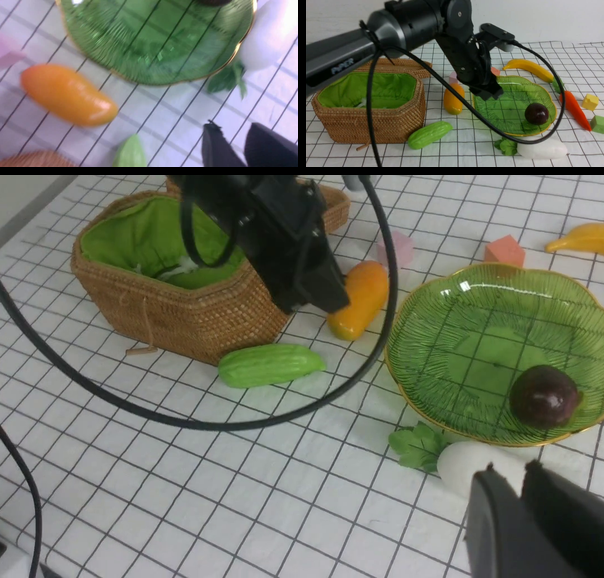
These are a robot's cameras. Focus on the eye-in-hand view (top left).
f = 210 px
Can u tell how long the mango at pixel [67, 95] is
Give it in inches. 4.9 in
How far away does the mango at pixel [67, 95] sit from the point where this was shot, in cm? 25.7 cm
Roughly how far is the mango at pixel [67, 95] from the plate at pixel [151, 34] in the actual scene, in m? 0.143 m
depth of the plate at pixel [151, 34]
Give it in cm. 30.7 cm
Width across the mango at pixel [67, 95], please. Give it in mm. 59 mm
